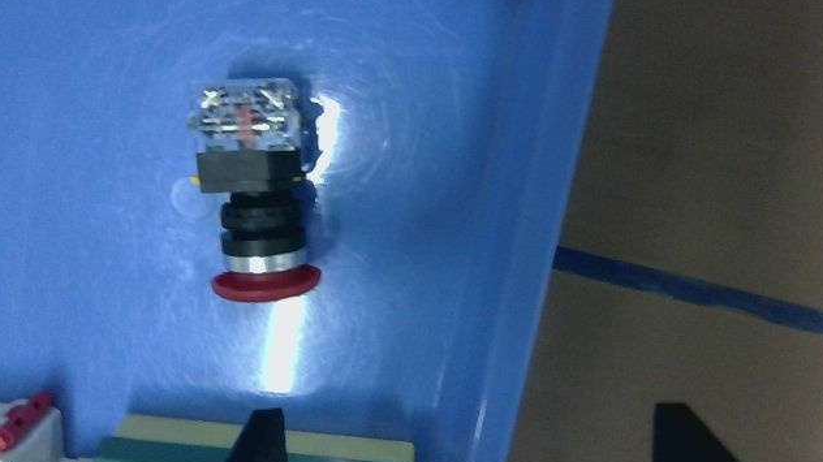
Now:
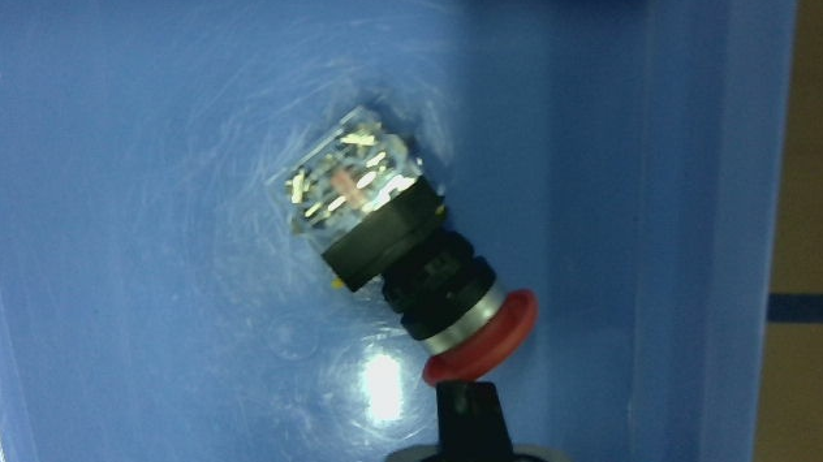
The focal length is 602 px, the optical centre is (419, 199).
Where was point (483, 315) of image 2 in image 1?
moved
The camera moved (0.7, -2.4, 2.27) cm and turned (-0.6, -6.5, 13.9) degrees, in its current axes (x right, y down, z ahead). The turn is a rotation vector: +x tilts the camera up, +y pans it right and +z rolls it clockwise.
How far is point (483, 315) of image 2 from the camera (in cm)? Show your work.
Match in image 1: it moved, so can't triangulate
Estimated depth: about 16.8 cm
